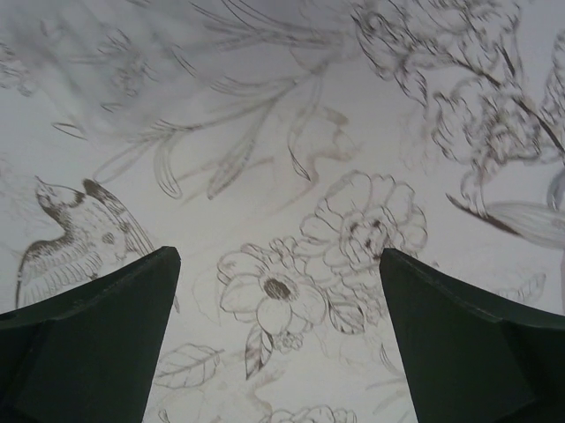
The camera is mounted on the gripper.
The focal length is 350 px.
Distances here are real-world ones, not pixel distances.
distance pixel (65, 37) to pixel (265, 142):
12.7 cm
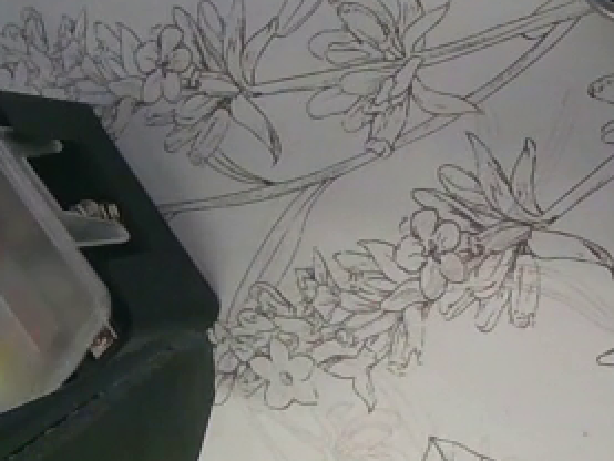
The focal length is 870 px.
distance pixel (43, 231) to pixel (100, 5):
8.0 cm
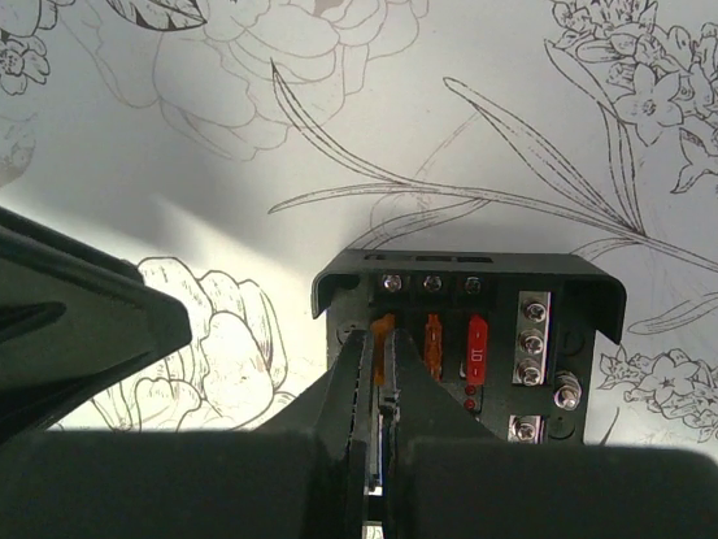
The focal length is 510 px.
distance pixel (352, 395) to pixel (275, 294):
9.7 cm
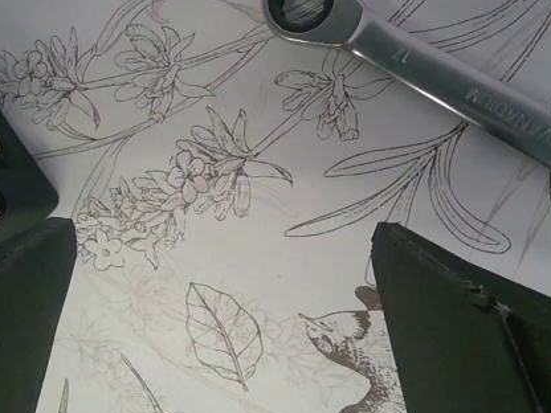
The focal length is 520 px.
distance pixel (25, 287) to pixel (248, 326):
12.6 cm
